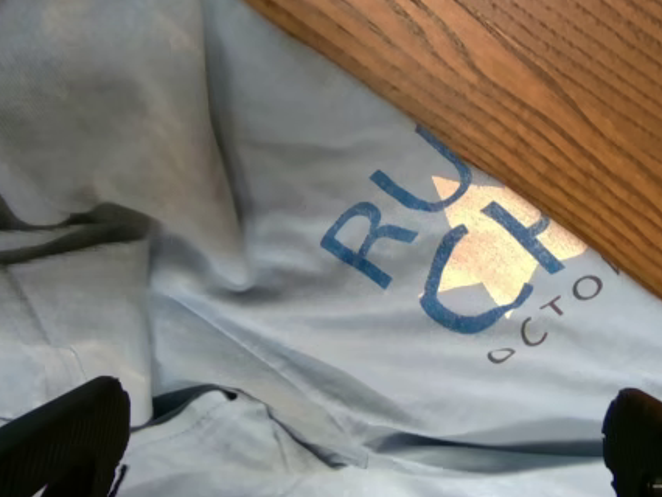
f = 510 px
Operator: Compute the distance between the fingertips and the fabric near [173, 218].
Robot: The gap is 0.120 m.
